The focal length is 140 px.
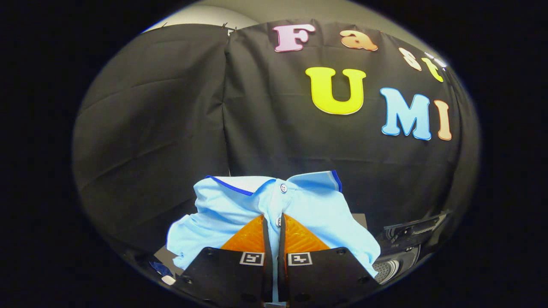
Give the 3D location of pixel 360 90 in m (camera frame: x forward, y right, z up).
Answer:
(0.532, 0.425, 0.391)

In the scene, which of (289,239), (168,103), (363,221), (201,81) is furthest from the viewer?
(201,81)

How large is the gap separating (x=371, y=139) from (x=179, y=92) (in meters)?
0.985

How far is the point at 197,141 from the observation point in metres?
0.589

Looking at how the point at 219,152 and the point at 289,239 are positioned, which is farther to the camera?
the point at 219,152

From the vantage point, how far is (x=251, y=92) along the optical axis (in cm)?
63.5

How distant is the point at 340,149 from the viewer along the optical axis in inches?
26.04

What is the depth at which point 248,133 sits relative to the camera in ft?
2.381

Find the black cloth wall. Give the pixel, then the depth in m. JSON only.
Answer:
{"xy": [171, 128], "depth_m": 0.463}

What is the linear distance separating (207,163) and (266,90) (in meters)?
0.532

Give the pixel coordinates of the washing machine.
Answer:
[406, 239]

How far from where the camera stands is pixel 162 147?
437mm

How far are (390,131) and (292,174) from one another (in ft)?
2.056

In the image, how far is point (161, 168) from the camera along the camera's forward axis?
1.436ft

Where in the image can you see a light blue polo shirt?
(239, 205)

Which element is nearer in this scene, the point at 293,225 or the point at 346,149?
the point at 293,225

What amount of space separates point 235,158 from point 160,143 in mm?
434

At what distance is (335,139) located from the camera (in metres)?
0.656

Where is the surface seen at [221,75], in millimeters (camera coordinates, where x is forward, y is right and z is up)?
(593, -321, 529)

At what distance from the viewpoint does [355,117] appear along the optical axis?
0.590 m
